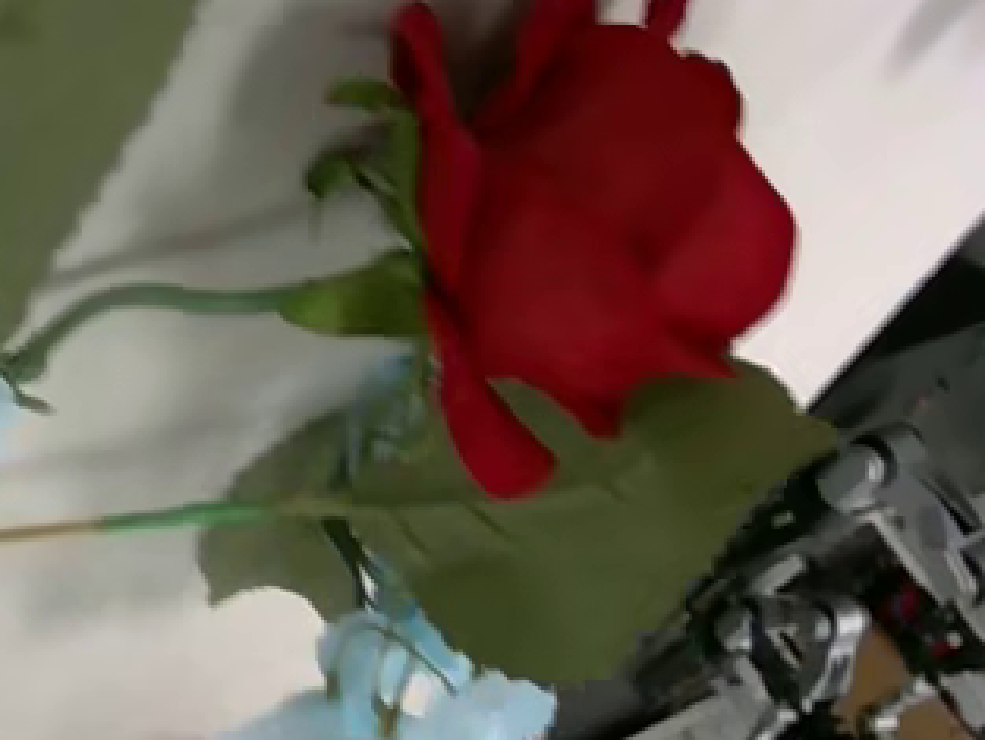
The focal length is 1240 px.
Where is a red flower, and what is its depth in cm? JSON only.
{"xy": [599, 218], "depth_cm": 21.0}
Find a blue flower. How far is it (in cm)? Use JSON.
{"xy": [394, 706], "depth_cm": 32.2}
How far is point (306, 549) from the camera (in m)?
0.343
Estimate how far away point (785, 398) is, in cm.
23.8
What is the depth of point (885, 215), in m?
0.421
